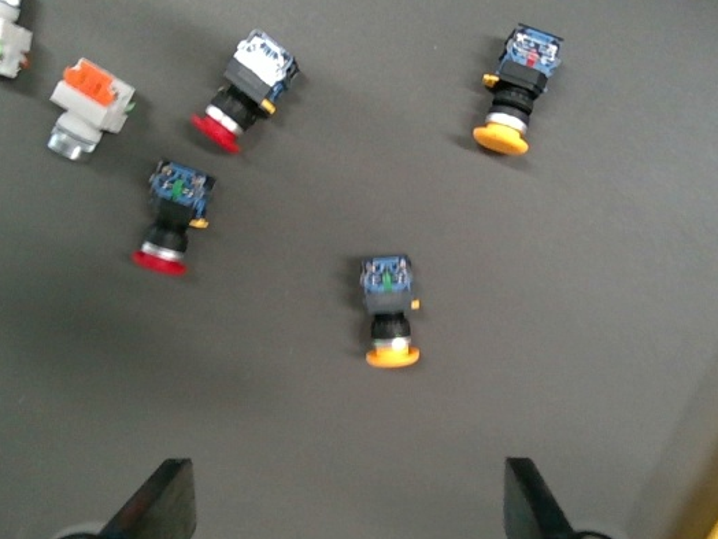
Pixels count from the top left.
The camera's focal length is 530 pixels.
Question: depth of the spot at pixel (18, 521)
(Unit: centimetres)
Answer: 43.0

Question: If you stretched a string from the spot at pixel (81, 45) straight to the spot at pixel (559, 220), how long would it be? (Unit: centimetres)
Answer: 36.5

Question: How far from the camera would you say the spot at pixel (130, 380) is? (Unit: centimetres)
Answer: 41.3

Question: Using depth, how far is the spot at pixel (130, 380) from the spot at pixel (578, 207)? (Unit: centimetres)
Answer: 36.4

Question: How far is the spot at pixel (18, 521) away from the spot at pixel (451, 321)? (Unit: centimetres)
Answer: 38.8

Question: How far does the camera sit from the spot at pixel (318, 174)? (Unit: centimetres)
Answer: 39.0

Question: the depth at the spot at pixel (451, 321)? (Unit: centimetres)
Answer: 39.9

